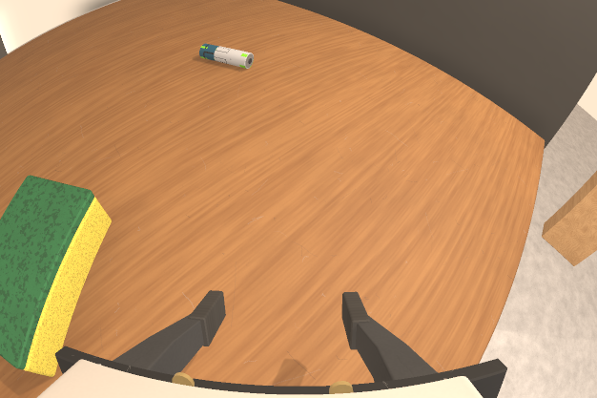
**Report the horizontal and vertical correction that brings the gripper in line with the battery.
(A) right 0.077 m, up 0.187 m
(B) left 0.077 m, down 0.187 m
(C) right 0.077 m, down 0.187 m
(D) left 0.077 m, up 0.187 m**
D

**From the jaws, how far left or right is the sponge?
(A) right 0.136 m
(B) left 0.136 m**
B

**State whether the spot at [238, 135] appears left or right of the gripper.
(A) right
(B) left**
B

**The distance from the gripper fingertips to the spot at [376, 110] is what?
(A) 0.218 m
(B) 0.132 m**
A

